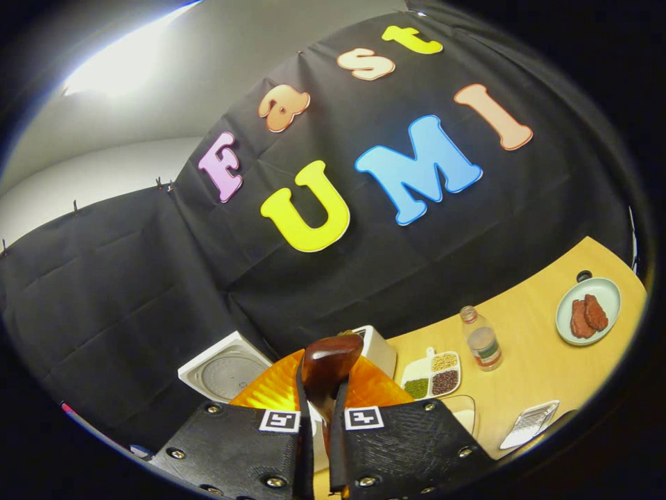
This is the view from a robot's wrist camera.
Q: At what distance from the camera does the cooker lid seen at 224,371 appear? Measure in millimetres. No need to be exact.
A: Roughly 416mm.
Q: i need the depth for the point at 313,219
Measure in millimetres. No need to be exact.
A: Roughly 792mm from the viewpoint.
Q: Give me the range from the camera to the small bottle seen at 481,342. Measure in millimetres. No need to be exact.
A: Approximately 317mm.
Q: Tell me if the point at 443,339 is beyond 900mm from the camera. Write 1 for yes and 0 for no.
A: 0
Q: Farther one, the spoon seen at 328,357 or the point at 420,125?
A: That's the point at 420,125.
